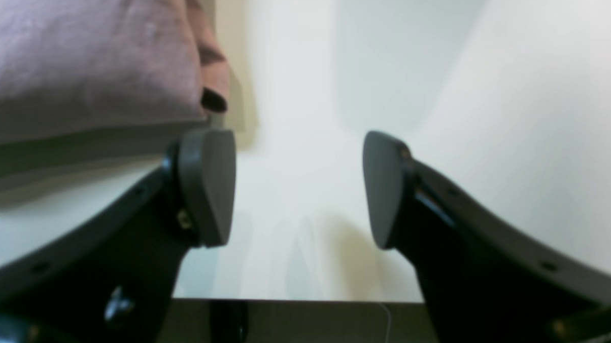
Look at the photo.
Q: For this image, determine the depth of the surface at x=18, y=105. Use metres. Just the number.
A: 0.132
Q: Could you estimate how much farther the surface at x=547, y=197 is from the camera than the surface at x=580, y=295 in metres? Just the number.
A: 0.136
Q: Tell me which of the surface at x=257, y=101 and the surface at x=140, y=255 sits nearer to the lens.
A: surface at x=140, y=255
